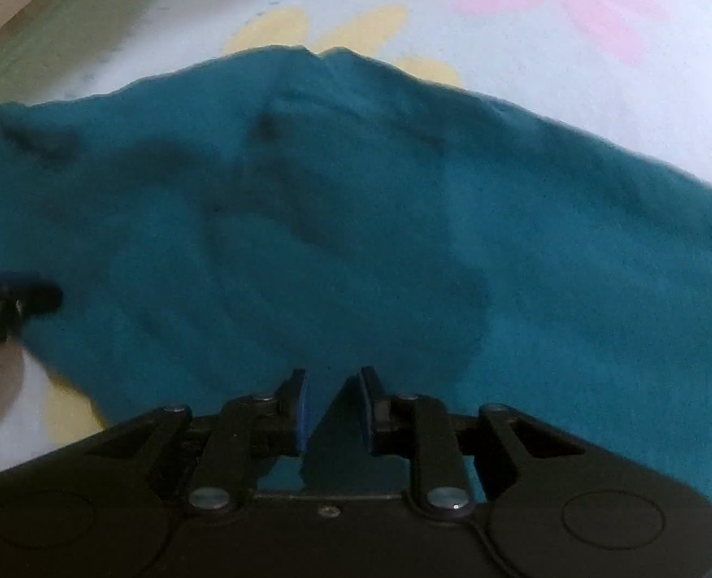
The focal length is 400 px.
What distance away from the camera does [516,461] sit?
0.067 m

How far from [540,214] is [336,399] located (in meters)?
0.118

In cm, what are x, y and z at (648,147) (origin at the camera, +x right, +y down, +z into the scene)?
(18.8, -9.0, 19.9)

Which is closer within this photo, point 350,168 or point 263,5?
point 350,168

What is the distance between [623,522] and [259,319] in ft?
0.463

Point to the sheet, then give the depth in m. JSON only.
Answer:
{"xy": [543, 66], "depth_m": 0.240}

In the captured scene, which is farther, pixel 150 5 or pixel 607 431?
pixel 150 5

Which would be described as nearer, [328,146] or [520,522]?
[520,522]

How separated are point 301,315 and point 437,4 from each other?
31.1 cm

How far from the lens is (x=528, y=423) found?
3.33 inches

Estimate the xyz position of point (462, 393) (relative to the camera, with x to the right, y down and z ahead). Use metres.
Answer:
(0.040, 0.038, 0.143)

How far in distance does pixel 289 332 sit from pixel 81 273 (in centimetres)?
11.9

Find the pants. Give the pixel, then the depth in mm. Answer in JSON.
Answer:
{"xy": [326, 213], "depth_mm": 169}

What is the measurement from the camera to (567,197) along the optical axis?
0.170 m

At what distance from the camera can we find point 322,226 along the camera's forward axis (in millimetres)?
167

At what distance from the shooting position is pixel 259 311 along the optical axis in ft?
0.525

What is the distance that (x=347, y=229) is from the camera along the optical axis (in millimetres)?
166

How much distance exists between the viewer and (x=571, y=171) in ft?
0.562

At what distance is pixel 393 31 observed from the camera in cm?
27.5
